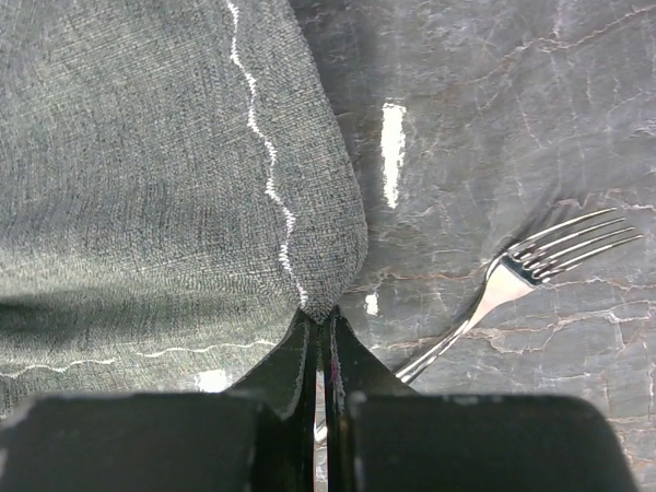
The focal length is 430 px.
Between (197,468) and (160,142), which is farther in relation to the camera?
(160,142)

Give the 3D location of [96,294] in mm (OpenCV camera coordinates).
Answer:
(-102, 22, 187)

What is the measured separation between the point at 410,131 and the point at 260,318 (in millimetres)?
101

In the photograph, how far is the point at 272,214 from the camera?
166 mm

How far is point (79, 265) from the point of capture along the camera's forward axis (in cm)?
17.6

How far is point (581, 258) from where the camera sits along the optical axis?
196 millimetres

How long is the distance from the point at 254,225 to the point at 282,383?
0.10 meters

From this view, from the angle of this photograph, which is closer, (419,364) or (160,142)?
(160,142)

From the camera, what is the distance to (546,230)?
0.19 metres

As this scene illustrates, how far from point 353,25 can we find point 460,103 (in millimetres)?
51

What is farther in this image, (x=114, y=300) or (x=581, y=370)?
(x=581, y=370)

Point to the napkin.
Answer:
(143,153)

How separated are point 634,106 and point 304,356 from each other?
0.17m

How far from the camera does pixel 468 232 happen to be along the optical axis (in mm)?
192

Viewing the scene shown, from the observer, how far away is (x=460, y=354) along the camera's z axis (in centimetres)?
22.0

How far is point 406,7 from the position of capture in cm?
15.6

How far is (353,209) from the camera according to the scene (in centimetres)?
16.1

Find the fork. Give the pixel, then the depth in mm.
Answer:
(507,282), 201 mm

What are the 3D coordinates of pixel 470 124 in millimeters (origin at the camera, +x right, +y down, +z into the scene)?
(58, -49, 173)
